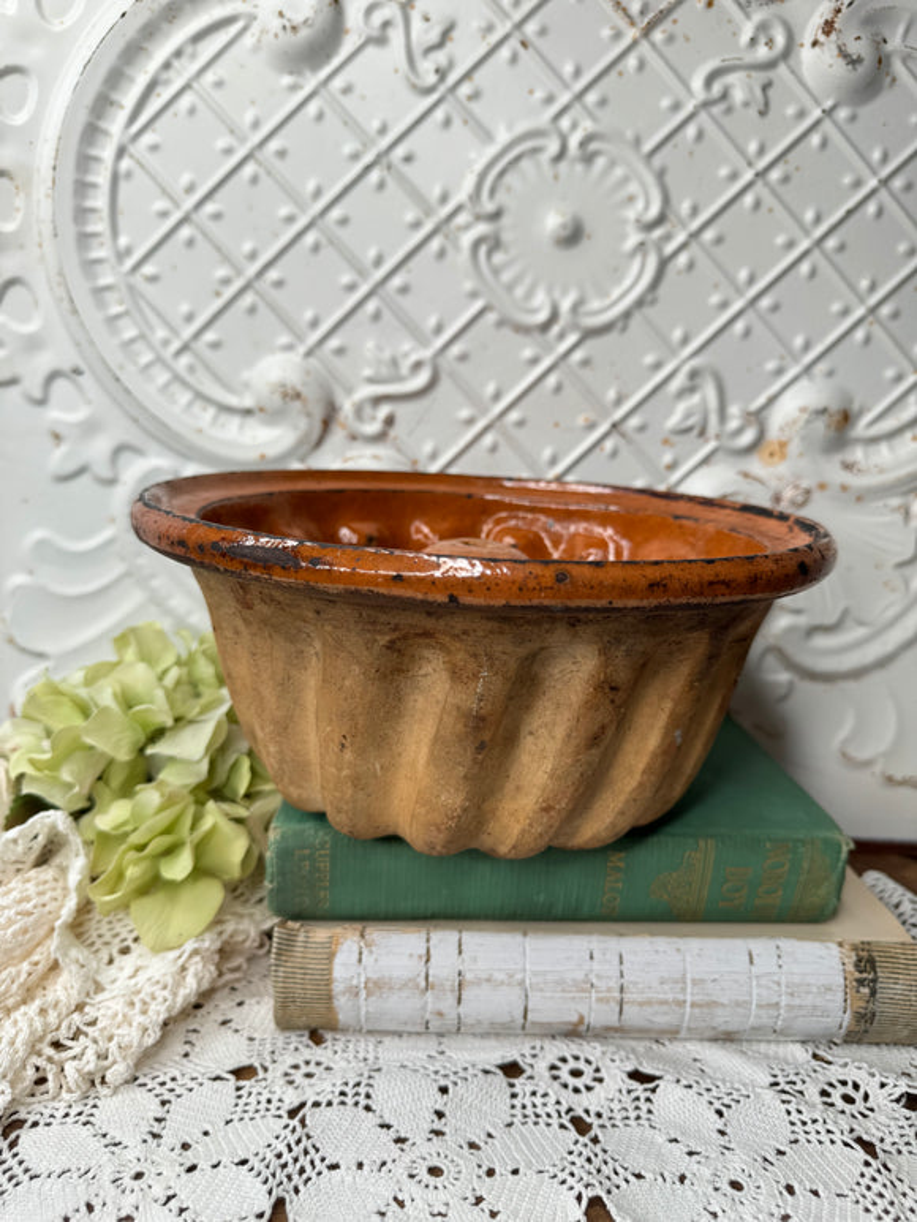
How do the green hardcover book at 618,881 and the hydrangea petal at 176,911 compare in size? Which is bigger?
The green hardcover book.
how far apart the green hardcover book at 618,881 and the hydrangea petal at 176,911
About 14.8cm.
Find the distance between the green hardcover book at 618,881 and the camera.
About 36.3cm.
